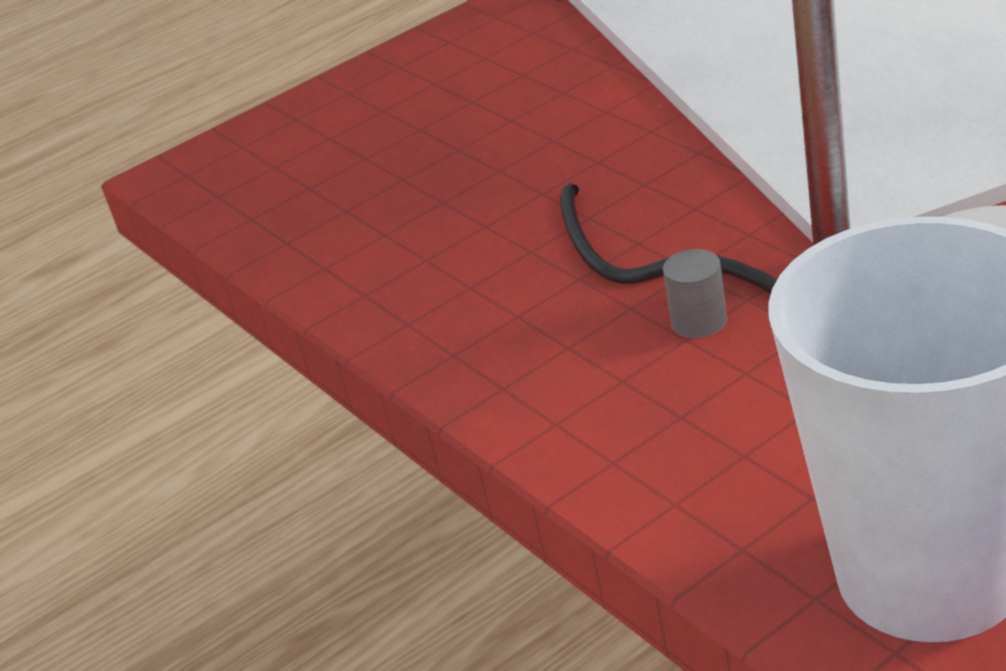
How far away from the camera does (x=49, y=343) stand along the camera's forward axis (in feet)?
5.99

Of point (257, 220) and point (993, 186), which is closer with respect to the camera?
point (993, 186)

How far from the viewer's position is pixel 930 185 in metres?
0.61

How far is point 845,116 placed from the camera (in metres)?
0.66

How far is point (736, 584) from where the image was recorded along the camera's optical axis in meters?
0.48

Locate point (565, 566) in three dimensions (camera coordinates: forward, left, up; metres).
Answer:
(0.527, -0.020, -0.074)

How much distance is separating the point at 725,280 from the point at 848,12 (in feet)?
0.64

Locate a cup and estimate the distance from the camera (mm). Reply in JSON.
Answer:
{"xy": [900, 441], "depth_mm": 396}

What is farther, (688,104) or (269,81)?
(269,81)

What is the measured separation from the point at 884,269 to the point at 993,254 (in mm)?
29

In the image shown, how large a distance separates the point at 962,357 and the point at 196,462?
1236 mm

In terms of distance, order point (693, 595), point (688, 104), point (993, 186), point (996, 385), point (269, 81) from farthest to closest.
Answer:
point (269, 81), point (688, 104), point (993, 186), point (693, 595), point (996, 385)

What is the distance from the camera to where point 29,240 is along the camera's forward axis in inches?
79.61

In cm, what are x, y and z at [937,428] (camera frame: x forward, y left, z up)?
(39.0, -10.3, -2.2)

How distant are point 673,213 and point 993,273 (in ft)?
0.72

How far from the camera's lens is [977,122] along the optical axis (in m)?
0.64

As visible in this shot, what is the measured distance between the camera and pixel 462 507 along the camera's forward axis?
1484mm

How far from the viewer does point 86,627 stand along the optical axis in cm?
144.8
